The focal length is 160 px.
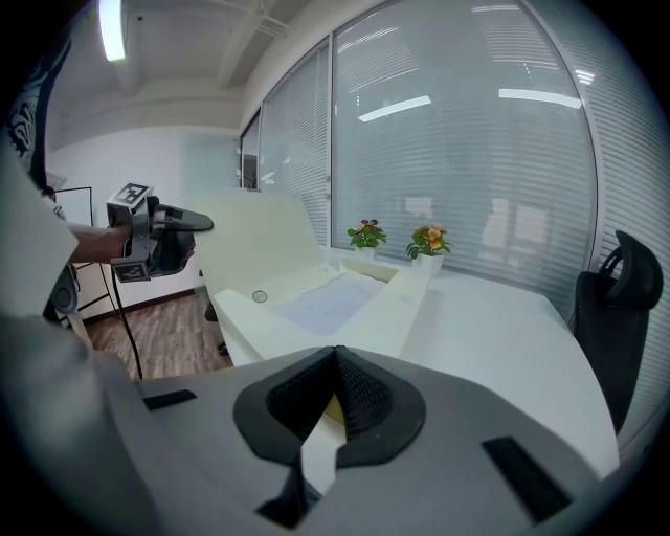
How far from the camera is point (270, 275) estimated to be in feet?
1.02

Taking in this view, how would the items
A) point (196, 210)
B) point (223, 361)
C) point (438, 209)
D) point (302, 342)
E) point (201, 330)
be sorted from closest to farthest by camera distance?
point (302, 342) < point (196, 210) < point (438, 209) < point (223, 361) < point (201, 330)

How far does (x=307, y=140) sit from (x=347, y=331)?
112.0 centimetres

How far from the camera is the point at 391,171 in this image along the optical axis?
55.6 centimetres

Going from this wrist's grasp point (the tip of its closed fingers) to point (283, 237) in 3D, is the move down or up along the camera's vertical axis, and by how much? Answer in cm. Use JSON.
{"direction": "up", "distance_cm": 12.3}

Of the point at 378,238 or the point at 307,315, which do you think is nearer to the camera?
the point at 307,315

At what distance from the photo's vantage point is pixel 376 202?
25.05 inches

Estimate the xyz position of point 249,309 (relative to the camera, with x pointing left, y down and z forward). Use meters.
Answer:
(0.100, 0.048, 0.165)

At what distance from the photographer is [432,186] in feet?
1.53

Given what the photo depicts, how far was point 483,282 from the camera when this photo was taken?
1.212ft

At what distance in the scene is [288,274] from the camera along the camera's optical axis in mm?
342

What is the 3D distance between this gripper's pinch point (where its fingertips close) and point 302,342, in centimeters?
3.3

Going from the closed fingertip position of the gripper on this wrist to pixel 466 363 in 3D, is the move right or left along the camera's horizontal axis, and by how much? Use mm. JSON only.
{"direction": "right", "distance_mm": 164}

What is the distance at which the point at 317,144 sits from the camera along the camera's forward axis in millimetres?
782

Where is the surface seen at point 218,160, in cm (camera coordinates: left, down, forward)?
(168.4, -151.3, 168.0)

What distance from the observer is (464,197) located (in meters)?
0.40

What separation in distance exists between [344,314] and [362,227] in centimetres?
32.2

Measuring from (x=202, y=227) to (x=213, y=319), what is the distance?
2.937ft

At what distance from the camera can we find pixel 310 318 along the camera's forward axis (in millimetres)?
242

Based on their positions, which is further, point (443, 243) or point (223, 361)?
point (223, 361)

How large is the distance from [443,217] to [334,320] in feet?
1.65

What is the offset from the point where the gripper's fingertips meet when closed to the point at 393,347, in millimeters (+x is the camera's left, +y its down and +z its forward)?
(-57, 18, 22)

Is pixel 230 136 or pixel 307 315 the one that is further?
pixel 230 136

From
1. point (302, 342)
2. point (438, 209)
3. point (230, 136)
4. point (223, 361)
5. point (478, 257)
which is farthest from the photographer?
point (230, 136)

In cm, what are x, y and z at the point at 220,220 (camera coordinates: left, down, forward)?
(22.4, -9.0, 25.8)

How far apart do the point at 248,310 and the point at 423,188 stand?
24.36 inches

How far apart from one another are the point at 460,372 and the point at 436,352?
0.129 ft
